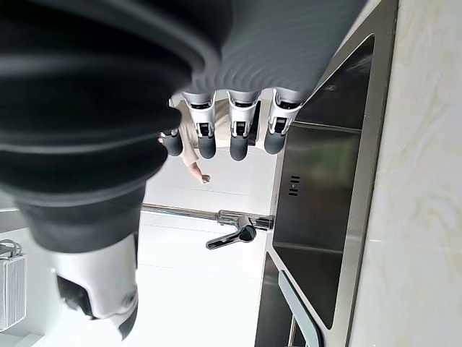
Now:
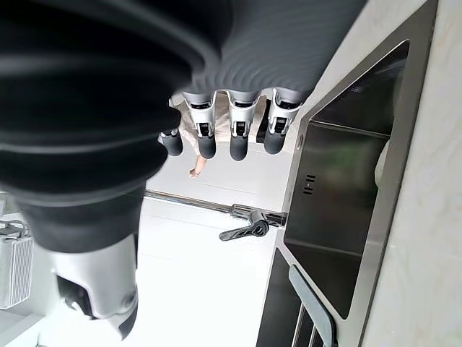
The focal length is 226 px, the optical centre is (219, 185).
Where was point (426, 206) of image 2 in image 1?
[398, 208]
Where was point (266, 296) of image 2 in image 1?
[259, 302]
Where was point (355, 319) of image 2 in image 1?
[339, 327]
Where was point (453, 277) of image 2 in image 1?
[429, 286]
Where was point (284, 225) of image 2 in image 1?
[272, 228]
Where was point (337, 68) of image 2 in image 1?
hidden
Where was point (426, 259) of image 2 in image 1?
[401, 265]
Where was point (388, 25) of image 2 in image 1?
hidden
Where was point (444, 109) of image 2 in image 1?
[410, 105]
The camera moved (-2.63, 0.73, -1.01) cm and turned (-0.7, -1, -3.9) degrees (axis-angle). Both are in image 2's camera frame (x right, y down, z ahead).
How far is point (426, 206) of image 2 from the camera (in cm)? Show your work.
In image 1: (398, 208)
Lens distortion: small
With the camera's turn undone = (398, 208) rotated by (0.7, 1, 3.9) degrees = (402, 218)
Parallax in x = 402 - 426 = -24 px
Pixels from centre = 402 - 219 = 183 px
Depth = (focal length * move right - pixels from centre * move ahead) / parallax = (226 * (-2.63) - 183 * (-1.01)) / (-24) = (-594.38 - (-184.83)) / (-24) = -409.55 / (-24) = 17.1 cm
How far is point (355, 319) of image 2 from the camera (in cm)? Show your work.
In image 1: (339, 327)
Lens distortion: small
With the camera's turn undone = (339, 327) rotated by (0.7, 1, 3.9) degrees = (333, 332)
Parallax in x = 333 - 355 = -22 px
Pixels from centre = 333 - 219 = 114 px
Depth = (focal length * move right - pixels from centre * move ahead) / parallax = (226 * (-2.63) - 114 * (-1.01)) / (-22) = (-594.38 - (-115.14)) / (-22) = -479.24 / (-22) = 21.8 cm
